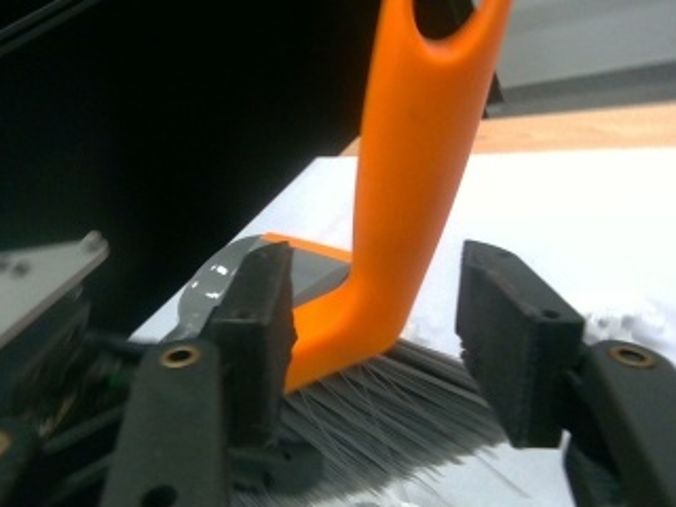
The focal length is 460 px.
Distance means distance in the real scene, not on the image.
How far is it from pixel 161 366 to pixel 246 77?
97.0 centimetres

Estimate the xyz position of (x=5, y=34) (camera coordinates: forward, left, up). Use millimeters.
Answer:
(690, 506, 333)

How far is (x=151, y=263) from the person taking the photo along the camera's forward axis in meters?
0.864

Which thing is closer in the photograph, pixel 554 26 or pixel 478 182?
pixel 478 182

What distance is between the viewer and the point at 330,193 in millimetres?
553

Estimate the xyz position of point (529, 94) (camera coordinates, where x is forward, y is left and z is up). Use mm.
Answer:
(1995, -833, 695)

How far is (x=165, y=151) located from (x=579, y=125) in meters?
0.696

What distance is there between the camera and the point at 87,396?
7.05 inches

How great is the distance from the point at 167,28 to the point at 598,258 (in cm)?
82.7

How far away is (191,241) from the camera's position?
0.911 metres

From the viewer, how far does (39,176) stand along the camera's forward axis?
73.3 cm

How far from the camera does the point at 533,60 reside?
1954 millimetres

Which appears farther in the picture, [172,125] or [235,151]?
[235,151]

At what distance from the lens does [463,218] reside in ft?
1.300

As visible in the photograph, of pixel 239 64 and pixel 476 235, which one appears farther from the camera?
pixel 239 64

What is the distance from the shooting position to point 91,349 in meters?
0.191

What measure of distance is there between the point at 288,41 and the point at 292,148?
0.754 feet

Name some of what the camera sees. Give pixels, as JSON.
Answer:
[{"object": "bristles", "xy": [396, 412]}]
